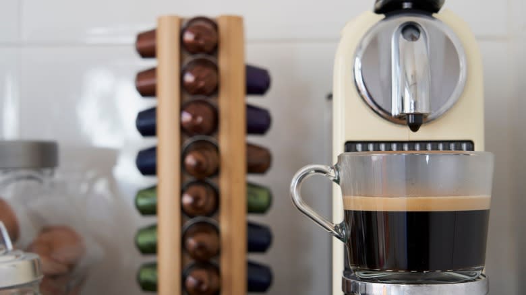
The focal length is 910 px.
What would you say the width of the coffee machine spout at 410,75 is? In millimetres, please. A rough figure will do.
The coffee machine spout at 410,75 is approximately 28 mm in width.
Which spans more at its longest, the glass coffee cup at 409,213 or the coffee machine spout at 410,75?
Looking at the glass coffee cup at 409,213 and the coffee machine spout at 410,75, the one that is larger in reality is the glass coffee cup.
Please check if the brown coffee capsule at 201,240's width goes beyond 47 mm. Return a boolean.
False
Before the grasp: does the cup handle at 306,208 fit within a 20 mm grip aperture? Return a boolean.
False
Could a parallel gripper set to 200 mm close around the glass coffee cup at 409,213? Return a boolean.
True
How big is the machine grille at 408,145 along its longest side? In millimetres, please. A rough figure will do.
In real life, the machine grille at 408,145 is about 96 mm long.
